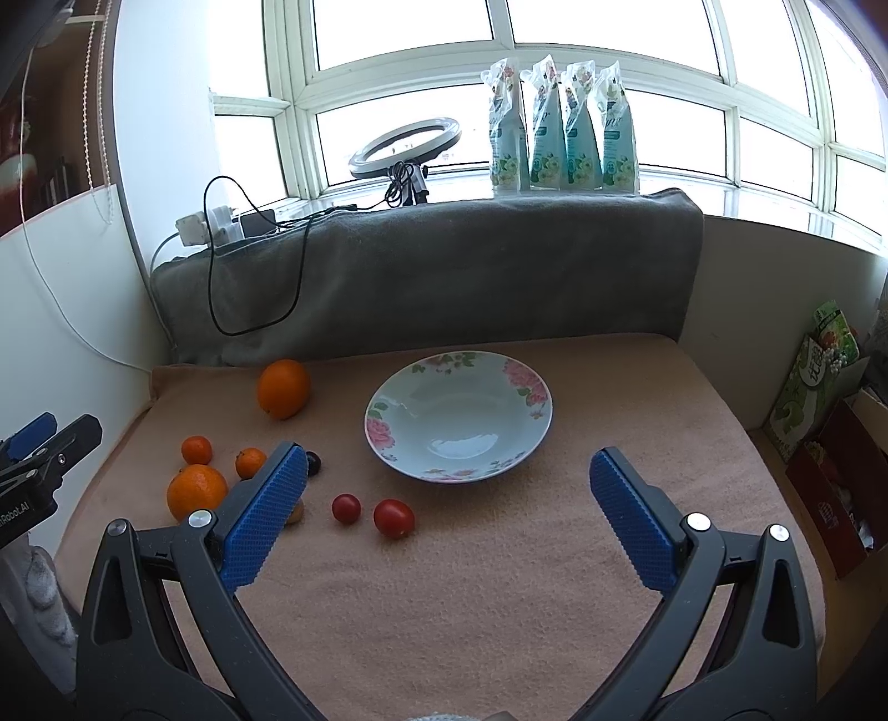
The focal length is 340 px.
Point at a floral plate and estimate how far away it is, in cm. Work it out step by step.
Location: (460, 416)
Edges: (364, 426), (551, 408)
Size in pixels = √((551 - 364)² + (426 - 408)²) = 188 px
Actual size ≈ 17.6 cm
Depth = focal length · actual size / size in pixels = 340 · 17.6 / 188 = 31.8 cm
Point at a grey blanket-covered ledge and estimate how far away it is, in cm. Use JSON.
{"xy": [528, 266], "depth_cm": 37.0}
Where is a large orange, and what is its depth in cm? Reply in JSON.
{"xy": [284, 384], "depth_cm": 36.2}
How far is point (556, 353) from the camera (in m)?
0.406
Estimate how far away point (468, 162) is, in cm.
101.5
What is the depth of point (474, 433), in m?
0.323
